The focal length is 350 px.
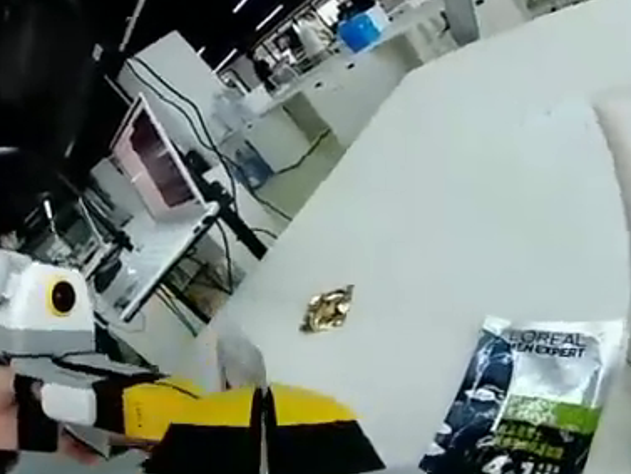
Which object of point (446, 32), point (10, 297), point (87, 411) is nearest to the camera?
point (87, 411)

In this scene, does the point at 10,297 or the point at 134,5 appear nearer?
the point at 10,297

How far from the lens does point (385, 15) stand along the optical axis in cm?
263.3

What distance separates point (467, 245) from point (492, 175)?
0.396 ft

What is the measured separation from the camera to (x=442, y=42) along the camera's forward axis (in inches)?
99.75

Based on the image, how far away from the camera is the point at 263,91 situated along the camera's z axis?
11.604 ft

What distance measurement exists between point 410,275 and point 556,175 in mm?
205

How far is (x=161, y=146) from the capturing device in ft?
1.866

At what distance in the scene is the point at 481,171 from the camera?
42.5cm

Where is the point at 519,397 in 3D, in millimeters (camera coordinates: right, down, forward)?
(144, 108, 194)

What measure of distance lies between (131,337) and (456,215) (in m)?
1.712

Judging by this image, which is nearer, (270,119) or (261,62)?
(270,119)

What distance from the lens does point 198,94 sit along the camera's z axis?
3878 mm

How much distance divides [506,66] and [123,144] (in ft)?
2.830

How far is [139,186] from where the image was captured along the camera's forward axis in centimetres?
75.8

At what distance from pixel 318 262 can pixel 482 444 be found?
1.187 feet

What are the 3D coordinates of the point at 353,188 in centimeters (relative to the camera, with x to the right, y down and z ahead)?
(7.1, -8.8, 63.6)

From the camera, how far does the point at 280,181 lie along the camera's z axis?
3788mm

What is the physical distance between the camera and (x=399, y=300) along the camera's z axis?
35.4 cm

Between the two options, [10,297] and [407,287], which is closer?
[10,297]

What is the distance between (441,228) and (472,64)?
1.953ft

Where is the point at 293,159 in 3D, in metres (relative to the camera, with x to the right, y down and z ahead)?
(-0.229, -0.844, 3.802)

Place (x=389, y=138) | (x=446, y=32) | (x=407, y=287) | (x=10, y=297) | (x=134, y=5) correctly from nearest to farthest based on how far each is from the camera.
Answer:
(x=10, y=297) < (x=407, y=287) < (x=389, y=138) < (x=446, y=32) < (x=134, y=5)
